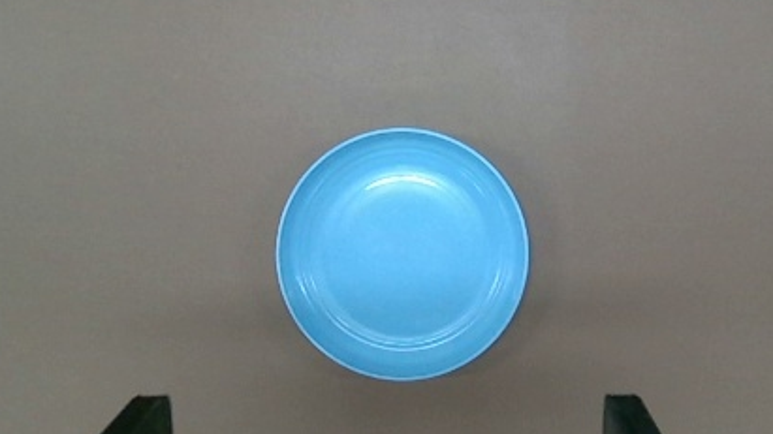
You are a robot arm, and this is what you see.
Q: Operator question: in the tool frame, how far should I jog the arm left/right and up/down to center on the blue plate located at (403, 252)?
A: Shift 0.7 inches to the left and 2.7 inches down.
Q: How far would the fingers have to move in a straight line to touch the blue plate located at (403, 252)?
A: Around 16.7 inches to the blue plate.
